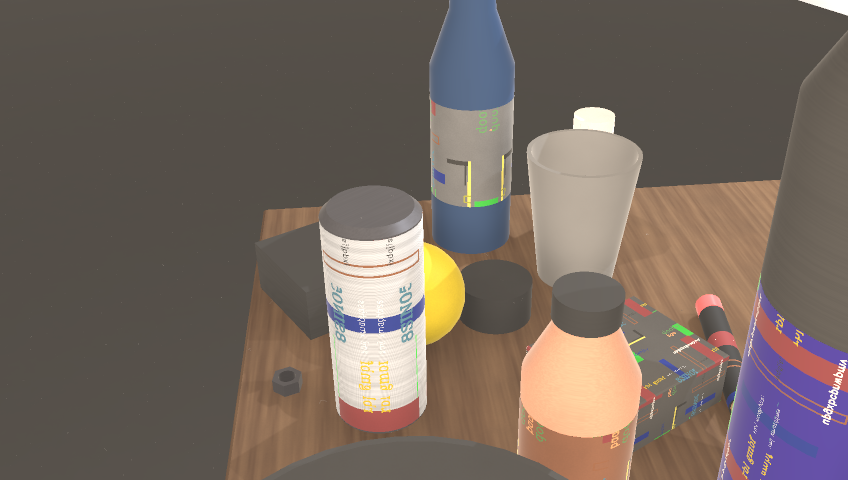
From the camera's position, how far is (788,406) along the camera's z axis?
1.083 feet

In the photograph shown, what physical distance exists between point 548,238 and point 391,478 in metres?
0.270

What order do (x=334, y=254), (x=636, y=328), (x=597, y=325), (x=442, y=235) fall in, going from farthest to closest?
(x=442, y=235)
(x=636, y=328)
(x=334, y=254)
(x=597, y=325)

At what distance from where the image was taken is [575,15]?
3.976 meters

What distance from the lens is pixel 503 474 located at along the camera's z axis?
353mm

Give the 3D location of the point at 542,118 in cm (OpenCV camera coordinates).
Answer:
(40.1, -41.1, 297.2)

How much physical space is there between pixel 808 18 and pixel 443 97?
377.8 cm

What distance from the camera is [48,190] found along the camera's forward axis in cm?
258.4

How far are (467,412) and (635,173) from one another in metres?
0.191

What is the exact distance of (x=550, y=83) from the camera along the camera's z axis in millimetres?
3251

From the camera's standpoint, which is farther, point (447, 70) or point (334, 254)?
point (447, 70)

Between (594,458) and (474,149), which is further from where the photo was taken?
(474,149)

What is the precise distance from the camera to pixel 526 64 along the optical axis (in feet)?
11.262

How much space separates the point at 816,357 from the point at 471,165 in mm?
339

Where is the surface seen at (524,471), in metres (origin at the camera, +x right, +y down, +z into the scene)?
(0.040, 0.091, 0.346)

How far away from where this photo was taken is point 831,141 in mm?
283

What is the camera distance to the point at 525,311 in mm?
574
